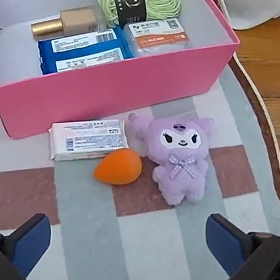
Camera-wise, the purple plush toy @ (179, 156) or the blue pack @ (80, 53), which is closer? purple plush toy
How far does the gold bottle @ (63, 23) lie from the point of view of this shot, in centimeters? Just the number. 42.3
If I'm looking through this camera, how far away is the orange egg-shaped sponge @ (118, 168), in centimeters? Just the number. 34.3
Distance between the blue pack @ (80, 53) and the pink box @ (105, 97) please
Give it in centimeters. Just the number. 10.0
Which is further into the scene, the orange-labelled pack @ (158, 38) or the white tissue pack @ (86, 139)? orange-labelled pack
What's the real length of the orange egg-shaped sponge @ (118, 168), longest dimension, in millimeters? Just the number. 57
